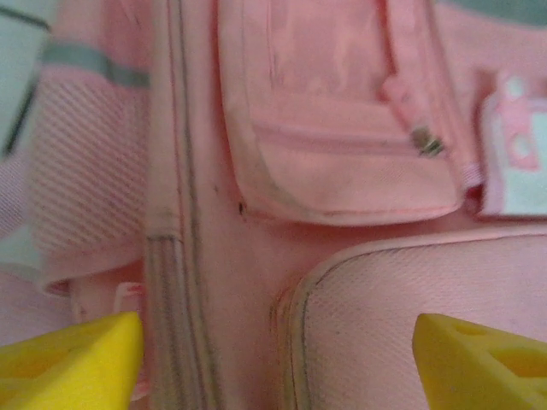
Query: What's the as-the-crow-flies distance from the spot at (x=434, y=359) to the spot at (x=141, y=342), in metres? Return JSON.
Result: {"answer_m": 0.078}
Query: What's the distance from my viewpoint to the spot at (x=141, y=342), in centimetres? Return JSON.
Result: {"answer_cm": 9.5}
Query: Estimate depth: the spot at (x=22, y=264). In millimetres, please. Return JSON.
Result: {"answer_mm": 142}
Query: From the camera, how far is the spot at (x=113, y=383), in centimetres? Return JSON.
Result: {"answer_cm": 7.9}
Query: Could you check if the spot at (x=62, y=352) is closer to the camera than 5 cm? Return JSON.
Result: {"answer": false}
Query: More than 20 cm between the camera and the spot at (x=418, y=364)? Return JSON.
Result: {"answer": false}
